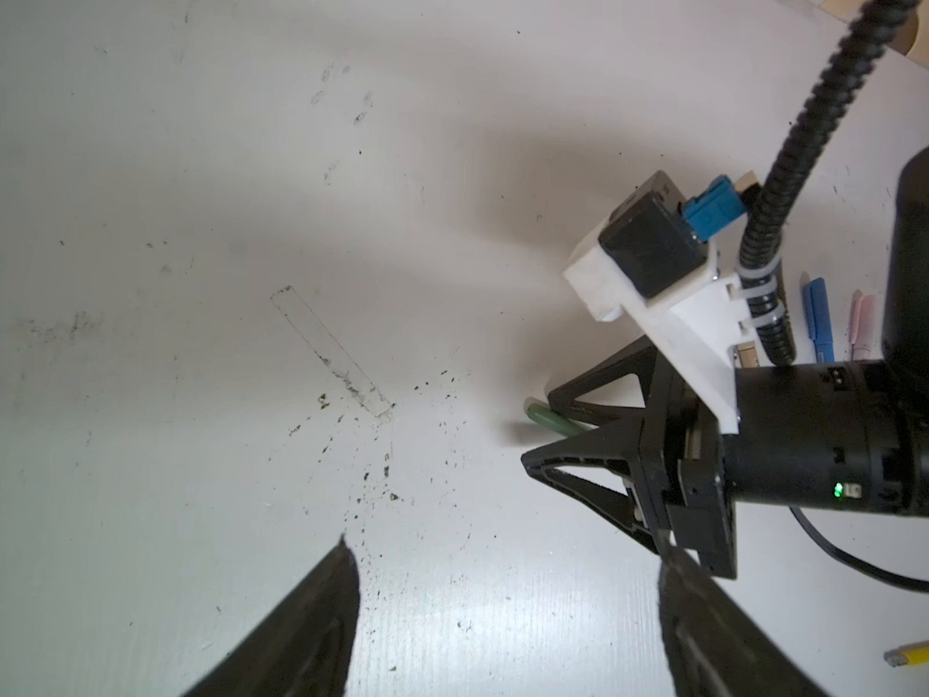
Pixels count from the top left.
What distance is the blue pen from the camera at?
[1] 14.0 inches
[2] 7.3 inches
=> 1
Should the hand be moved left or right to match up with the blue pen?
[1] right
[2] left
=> 1
